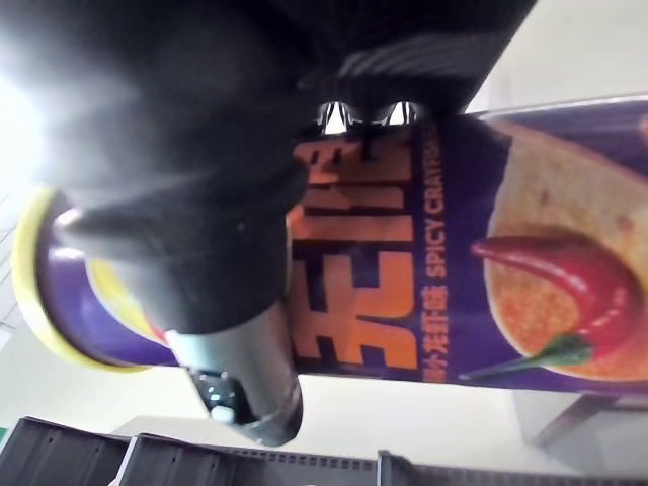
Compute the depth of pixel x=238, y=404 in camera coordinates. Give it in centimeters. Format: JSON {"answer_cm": 7.8}
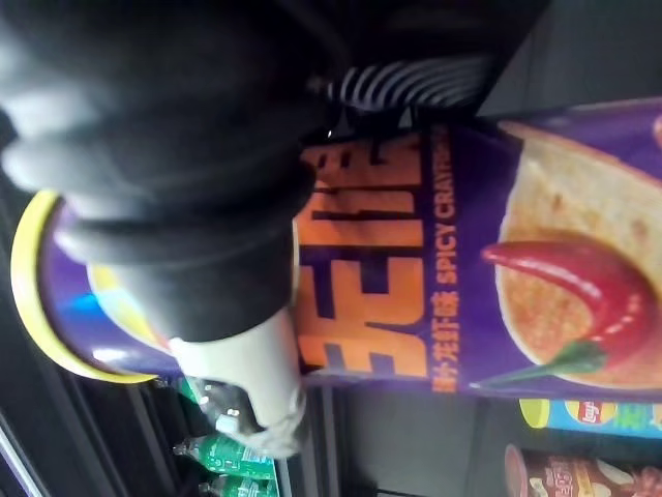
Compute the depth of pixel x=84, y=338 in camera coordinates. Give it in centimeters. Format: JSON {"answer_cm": 10.1}
